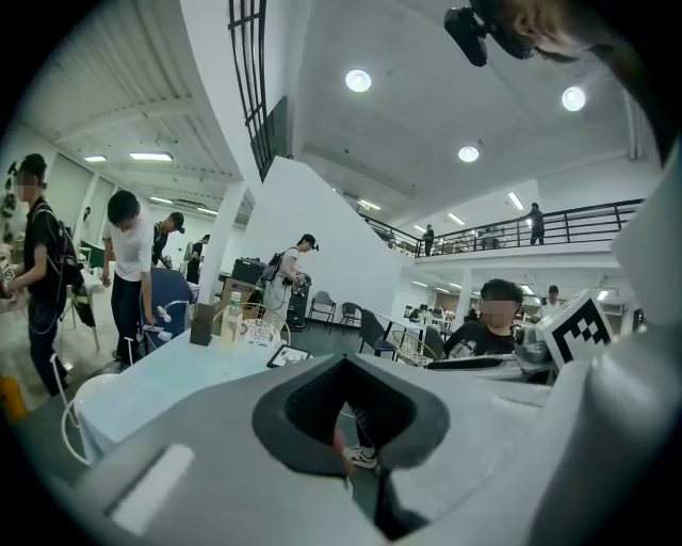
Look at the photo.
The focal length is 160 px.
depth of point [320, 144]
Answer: 4.68 m.
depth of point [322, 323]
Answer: 3.46 m.
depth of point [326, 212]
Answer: 3.47 m.
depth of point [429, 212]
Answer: 5.76 m.
